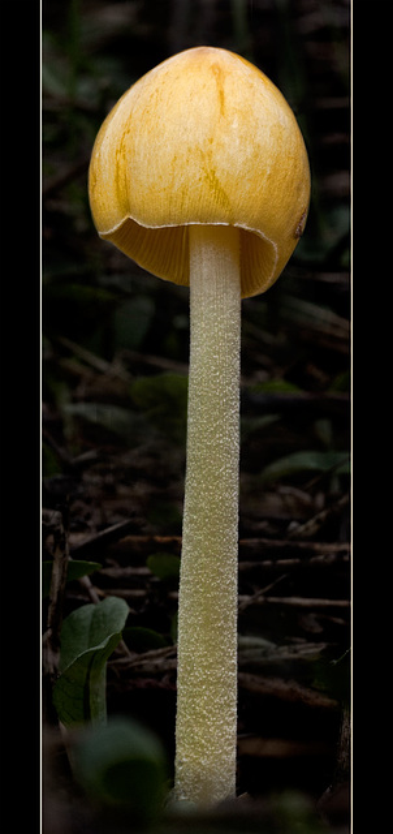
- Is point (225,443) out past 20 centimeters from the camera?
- No.
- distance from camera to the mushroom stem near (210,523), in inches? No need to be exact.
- 5 inches.
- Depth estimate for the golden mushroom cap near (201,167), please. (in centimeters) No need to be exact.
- 12 centimeters.
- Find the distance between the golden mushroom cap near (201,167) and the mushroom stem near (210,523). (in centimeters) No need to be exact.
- 3 centimeters.
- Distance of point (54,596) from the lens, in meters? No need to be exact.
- 0.14 meters.
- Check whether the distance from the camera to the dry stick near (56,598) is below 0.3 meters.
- Yes.
